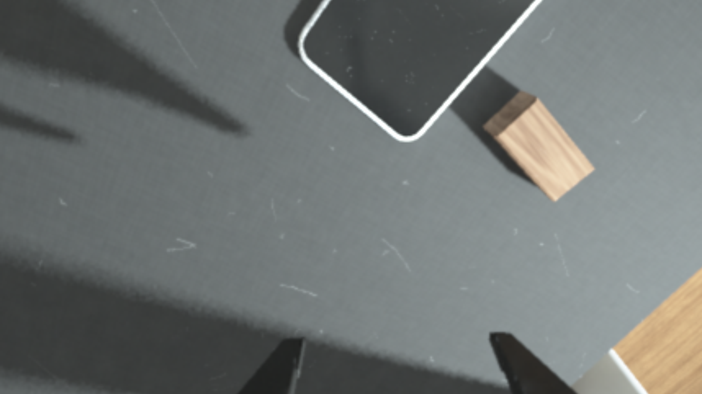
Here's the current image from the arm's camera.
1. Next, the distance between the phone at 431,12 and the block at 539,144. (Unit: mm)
84
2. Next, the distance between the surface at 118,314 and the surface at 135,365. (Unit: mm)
46
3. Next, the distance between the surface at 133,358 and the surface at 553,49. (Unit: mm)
330
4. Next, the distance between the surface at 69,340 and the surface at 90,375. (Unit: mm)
33
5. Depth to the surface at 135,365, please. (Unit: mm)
291
